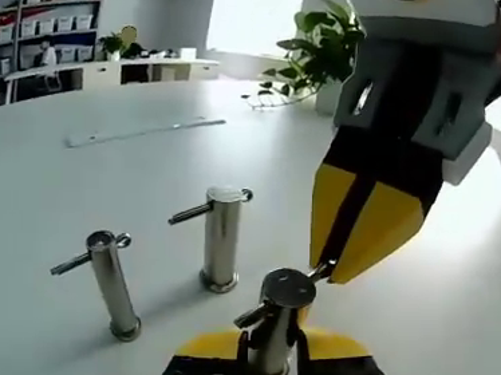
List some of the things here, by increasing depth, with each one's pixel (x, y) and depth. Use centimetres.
1. green potted plant: [319, 60]; 68.4 cm
2. white desk: [95, 75]; 215.1 cm
3. green potted plant: [111, 44]; 243.6 cm
4. white storage bin: [64, 23]; 304.3 cm
5. white storage bin: [83, 22]; 328.0 cm
6. white storage bin: [66, 55]; 333.4 cm

